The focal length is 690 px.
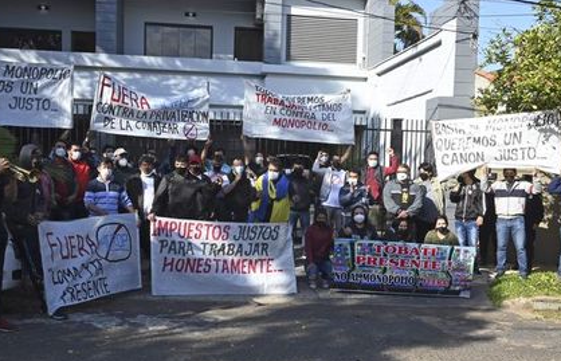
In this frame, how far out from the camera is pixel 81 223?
315 inches

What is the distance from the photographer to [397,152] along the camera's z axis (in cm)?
1493

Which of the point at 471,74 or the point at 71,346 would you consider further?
the point at 471,74

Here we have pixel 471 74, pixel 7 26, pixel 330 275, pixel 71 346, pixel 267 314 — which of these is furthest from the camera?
pixel 7 26

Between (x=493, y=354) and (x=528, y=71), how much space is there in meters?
5.71

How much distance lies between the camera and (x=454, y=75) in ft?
47.4

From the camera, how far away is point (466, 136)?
11.3 meters

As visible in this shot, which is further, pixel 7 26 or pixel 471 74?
pixel 7 26

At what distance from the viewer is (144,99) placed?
1103 centimetres

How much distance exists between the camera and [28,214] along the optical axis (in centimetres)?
773

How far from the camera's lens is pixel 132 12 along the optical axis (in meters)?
21.1

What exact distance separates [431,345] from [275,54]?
1444 centimetres

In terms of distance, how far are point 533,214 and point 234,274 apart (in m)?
5.35

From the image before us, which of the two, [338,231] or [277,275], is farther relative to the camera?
[338,231]

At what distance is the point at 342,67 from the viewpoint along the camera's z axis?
69.2 feet

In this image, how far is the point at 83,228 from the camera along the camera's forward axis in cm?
802

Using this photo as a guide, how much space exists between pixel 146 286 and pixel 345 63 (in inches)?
540

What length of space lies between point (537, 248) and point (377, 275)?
4.51 m

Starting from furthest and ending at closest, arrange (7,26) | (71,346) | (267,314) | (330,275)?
(7,26) → (330,275) → (267,314) → (71,346)

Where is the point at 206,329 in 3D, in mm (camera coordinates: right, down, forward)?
(-792, 1583, 7263)

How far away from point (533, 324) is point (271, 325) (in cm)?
329

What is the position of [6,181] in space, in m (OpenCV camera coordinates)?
(-2.77, 0.01, 6.80)

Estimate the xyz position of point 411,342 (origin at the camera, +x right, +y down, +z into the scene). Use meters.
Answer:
(1.33, 1.66, 7.11)
